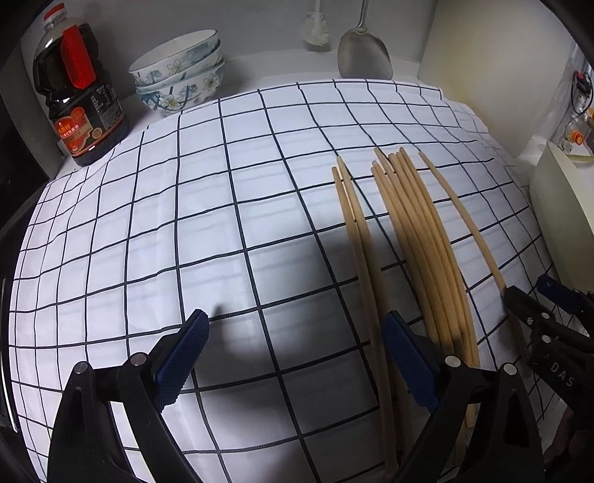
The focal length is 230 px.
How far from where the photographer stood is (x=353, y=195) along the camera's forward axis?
169 millimetres

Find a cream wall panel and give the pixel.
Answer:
(476, 64)

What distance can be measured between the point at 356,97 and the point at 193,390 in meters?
0.324

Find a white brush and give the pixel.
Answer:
(315, 30)

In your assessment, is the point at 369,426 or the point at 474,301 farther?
the point at 474,301

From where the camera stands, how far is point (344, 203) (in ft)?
0.544

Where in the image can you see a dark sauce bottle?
(75, 95)

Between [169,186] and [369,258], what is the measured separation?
0.559 feet

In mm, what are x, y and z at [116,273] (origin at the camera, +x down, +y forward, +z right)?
(23, 134, -136)

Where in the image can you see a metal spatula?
[364, 53]

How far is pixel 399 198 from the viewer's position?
17.0 centimetres

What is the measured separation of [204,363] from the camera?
0.358 feet

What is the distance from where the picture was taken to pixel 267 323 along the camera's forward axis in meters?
0.124

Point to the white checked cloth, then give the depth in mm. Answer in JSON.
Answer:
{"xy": [206, 207], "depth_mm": 163}

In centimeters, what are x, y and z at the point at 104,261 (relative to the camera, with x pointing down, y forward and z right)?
(1.5, 13.8, -15.5)

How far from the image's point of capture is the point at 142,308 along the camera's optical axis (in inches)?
4.83

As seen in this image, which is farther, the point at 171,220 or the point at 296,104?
the point at 296,104

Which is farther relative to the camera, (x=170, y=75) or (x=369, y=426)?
(x=170, y=75)

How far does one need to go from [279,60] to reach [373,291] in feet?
1.203

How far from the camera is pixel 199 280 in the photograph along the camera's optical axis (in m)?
0.135

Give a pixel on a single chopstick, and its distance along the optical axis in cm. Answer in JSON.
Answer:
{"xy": [471, 223], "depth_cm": 16.4}

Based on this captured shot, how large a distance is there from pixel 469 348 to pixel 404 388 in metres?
0.054

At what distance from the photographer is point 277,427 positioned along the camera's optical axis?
0.092m
